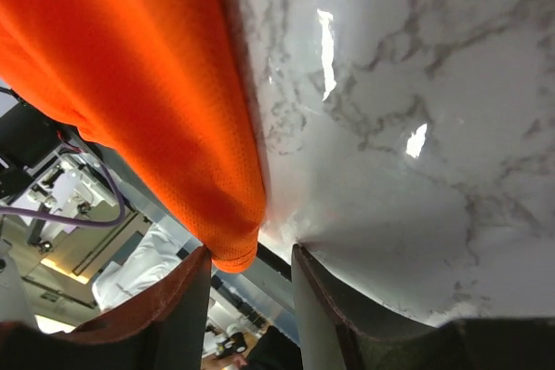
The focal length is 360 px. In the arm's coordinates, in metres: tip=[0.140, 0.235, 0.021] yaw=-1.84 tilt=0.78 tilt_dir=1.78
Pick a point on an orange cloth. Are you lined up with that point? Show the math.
Orange cloth: at (124, 59)
Spot straight below the gripper: (251, 253)
Offset right in the picture ≈ -0.037 m
Offset up in the picture ≈ 0.082 m
Picture right, in the arm's axes = (cos(yaw), sin(yaw)) = (cos(-1.84), sin(-1.84)) = (-0.266, -0.964)
Picture up, in the arm's axes = (-sin(yaw), cos(yaw)) = (0.964, -0.266)
Move = offset right × picture right + offset up × picture up = -0.037 × (-0.266, -0.964) + 0.082 × (0.964, -0.266) = (0.089, 0.014) m
Target = tip + move = (0.140, 0.235) + (0.089, 0.014) = (0.229, 0.249) m
Length of the move = √(0.089² + 0.014²) = 0.090 m
Lined up (within 0.02 m)? 0.090 ≥ 0.02, so no
